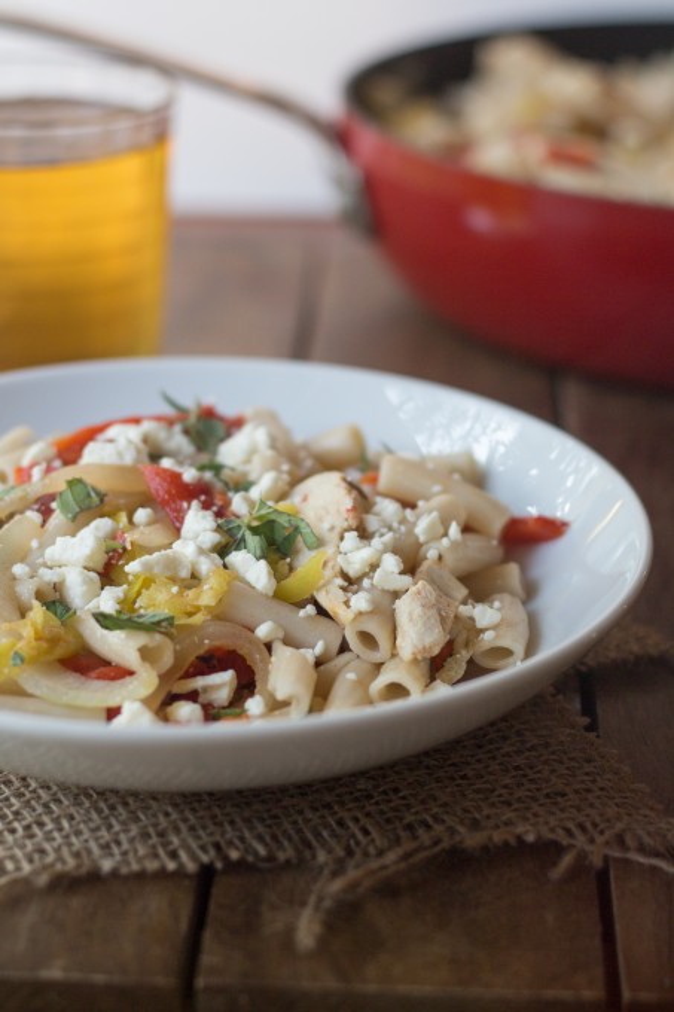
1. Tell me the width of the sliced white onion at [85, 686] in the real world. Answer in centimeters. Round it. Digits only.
1
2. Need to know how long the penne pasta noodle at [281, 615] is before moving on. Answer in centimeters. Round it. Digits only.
4
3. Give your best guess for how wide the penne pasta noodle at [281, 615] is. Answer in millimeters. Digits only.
12
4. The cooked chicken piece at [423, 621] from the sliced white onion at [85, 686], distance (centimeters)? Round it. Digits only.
10
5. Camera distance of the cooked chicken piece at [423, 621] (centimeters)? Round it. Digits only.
68
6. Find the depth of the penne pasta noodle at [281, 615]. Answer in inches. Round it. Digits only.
27
